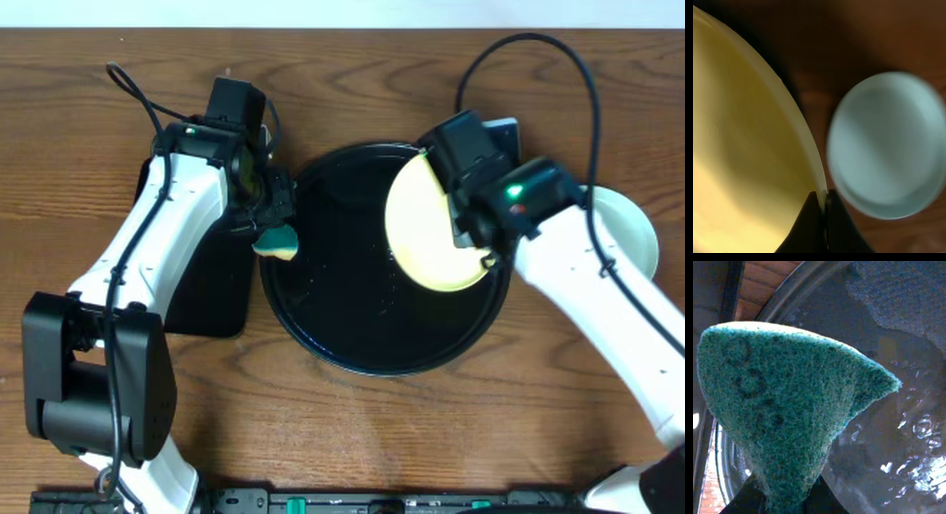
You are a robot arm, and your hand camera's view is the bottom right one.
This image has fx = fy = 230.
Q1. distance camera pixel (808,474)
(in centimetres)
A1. 7

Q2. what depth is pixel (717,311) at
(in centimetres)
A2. 14

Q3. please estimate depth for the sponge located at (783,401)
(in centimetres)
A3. 7

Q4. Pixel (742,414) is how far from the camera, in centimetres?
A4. 7

